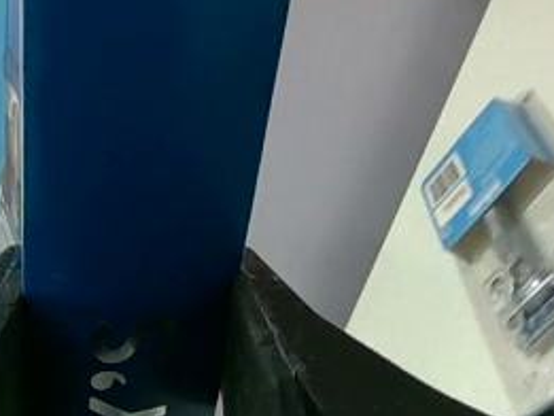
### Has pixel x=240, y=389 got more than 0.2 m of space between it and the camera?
no

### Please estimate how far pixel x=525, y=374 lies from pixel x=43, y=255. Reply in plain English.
That's roughly 0.408 m.

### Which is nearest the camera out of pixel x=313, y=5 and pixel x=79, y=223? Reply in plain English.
The closer one is pixel x=79, y=223.

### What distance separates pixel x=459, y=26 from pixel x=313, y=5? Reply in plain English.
Roughly 0.125 m.

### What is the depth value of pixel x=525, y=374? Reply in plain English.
The camera is 0.476 m from pixel x=525, y=374.

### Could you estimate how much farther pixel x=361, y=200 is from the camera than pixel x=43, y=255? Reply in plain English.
Estimated 0.584 m.

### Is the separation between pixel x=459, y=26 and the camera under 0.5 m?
no

